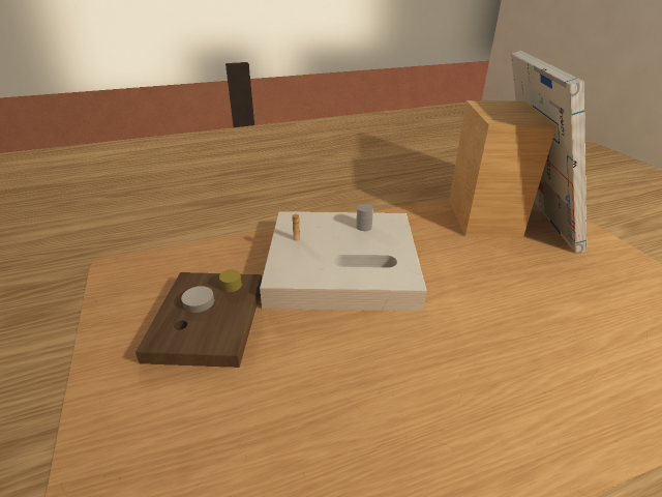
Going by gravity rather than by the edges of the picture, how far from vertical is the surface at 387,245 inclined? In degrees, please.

90°

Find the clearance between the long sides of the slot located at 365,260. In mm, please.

19 millimetres

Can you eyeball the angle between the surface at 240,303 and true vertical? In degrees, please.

90°

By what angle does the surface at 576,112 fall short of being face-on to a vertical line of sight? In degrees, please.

89°

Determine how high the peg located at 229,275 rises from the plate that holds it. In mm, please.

11 millimetres

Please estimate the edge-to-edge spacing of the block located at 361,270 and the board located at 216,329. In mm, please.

4 millimetres

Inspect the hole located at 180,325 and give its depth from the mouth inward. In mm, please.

7 millimetres

